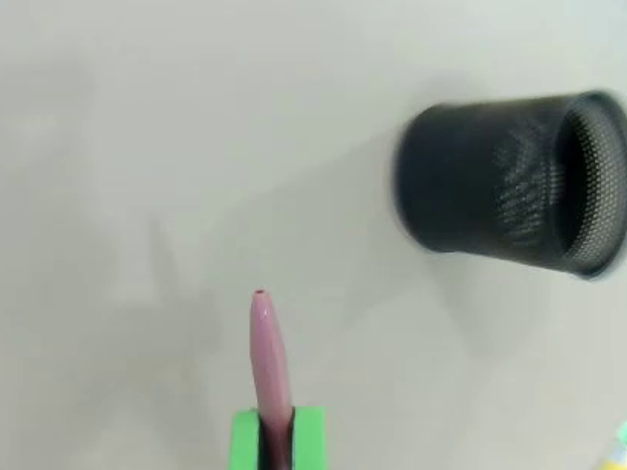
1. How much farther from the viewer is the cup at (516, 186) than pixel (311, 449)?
From the camera, the cup at (516, 186) is more distant than pixel (311, 449) by 3 inches.
